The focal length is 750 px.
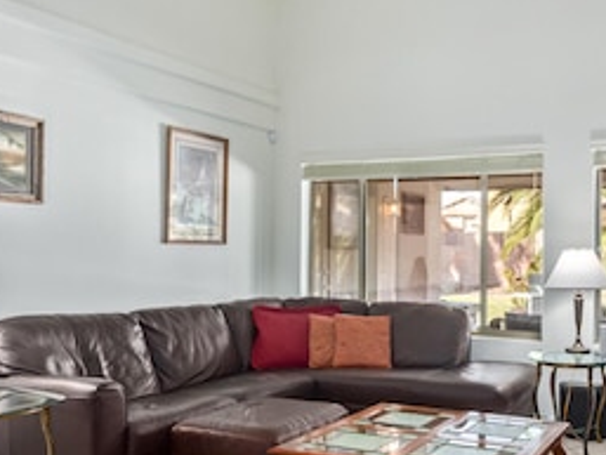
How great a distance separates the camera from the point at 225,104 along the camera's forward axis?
5.99 m

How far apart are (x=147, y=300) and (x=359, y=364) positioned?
152 cm

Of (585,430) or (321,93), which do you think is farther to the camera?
(321,93)

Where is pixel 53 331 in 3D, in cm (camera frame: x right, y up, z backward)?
(-128, -55, -402)

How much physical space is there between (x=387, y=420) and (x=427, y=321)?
1.70 meters

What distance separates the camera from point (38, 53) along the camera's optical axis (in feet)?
14.8

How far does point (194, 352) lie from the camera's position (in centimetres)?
474

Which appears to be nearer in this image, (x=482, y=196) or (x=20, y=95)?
(x=20, y=95)

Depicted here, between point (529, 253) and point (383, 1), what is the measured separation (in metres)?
2.33

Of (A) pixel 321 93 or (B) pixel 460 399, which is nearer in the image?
(B) pixel 460 399

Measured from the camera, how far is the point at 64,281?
466 cm

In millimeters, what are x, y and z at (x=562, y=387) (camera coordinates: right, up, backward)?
(1727, -1064, -4759)

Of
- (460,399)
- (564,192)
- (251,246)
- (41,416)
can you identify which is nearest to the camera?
(41,416)

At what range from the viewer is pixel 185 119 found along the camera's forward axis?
563 centimetres

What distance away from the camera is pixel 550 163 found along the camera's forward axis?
5.31 m

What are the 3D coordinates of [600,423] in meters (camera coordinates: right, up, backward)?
(1.97, -1.30, -4.71)

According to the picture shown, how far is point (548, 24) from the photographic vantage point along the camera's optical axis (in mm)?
5347

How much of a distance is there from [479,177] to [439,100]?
0.68m

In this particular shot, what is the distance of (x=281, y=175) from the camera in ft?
21.3

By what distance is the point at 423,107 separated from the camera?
5835mm

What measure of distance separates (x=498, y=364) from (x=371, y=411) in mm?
1555

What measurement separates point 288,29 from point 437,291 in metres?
2.56

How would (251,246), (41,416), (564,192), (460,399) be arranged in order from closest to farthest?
(41,416), (460,399), (564,192), (251,246)
